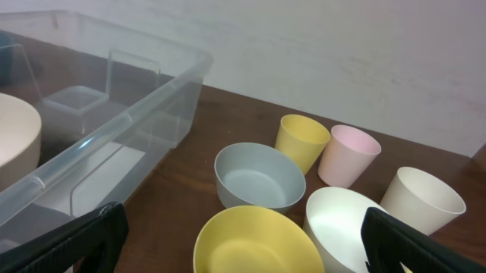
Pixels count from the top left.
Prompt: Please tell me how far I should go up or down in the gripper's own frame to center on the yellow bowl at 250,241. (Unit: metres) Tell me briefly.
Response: Go 0.147 m down.

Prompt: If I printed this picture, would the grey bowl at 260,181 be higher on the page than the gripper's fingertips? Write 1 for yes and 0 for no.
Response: 1.

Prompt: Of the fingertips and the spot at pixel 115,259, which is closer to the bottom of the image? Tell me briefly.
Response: The spot at pixel 115,259 is nearer the bottom of the image than the fingertips.

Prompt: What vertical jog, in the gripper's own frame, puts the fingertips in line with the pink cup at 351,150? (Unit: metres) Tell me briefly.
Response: It's 0.090 m down in the gripper's frame.

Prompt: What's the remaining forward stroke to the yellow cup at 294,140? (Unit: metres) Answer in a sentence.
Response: The axial distance from the jaws to the yellow cup at 294,140 is 0.234 m.

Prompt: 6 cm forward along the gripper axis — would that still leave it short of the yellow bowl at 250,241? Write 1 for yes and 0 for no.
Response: 1

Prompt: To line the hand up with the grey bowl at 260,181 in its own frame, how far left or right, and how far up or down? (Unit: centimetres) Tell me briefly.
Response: Move the gripper 2.8 cm right and 14.1 cm down.

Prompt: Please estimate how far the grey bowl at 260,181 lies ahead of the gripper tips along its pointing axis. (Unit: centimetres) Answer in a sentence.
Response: Depth-wise, along the approach, the grey bowl at 260,181 lies in front of the fingers by 23.0 cm.

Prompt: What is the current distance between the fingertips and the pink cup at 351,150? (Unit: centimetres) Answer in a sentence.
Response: The pink cup at 351,150 is located 29.1 cm from the end effector's fingertips.

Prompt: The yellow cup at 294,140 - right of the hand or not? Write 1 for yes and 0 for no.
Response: 1

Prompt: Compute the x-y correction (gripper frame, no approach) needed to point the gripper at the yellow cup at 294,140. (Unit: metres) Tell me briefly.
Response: You'd move 0.072 m right and 0.076 m down.

